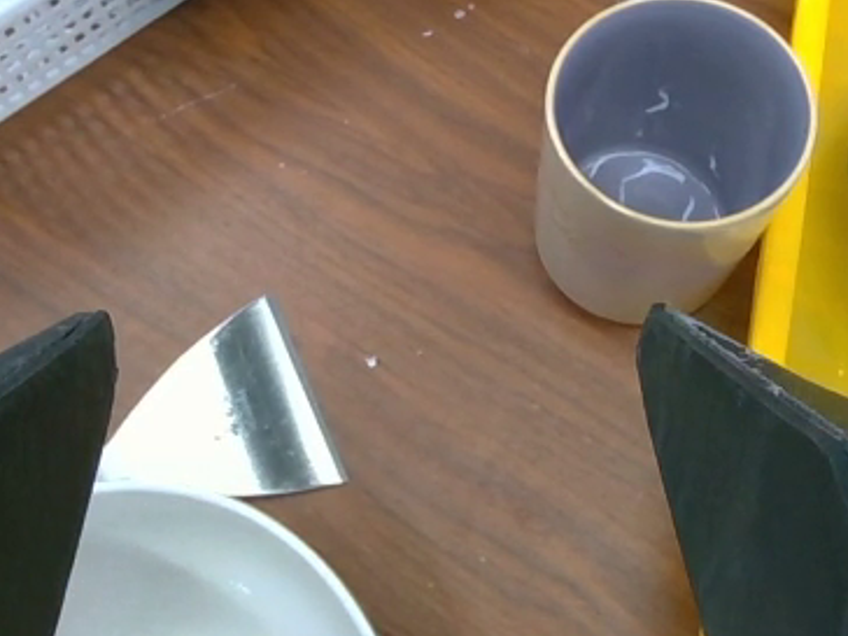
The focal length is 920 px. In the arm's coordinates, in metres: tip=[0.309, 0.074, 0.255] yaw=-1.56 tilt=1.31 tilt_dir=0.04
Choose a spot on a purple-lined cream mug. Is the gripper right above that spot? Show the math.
Purple-lined cream mug: pixel (681, 117)
Spot straight below the gripper: (449, 512)
Gap right in the picture ≈ 0.097 m
Gap up in the picture ≈ 0.137 m
Picture right, in the arm's axes = (cos(yaw), sin(yaw)) = (cos(-1.56), sin(-1.56)) = (0.011, -1.000)
Picture up, in the arm's axes = (-sin(yaw), cos(yaw)) = (1.000, 0.011)
Move = gap right * picture right + gap up * picture up = 0.097 * (0.011, -1.000) + 0.137 * (1.000, 0.011) = (0.138, -0.095) m
New position = tip + move = (0.309, 0.074) + (0.138, -0.095) = (0.447, -0.021) m
Length of the move = sqrt(0.138^2 + (-0.095)^2) = 0.168 m
Lined up (within 0.02 m)? 0.168 >= 0.02, so no
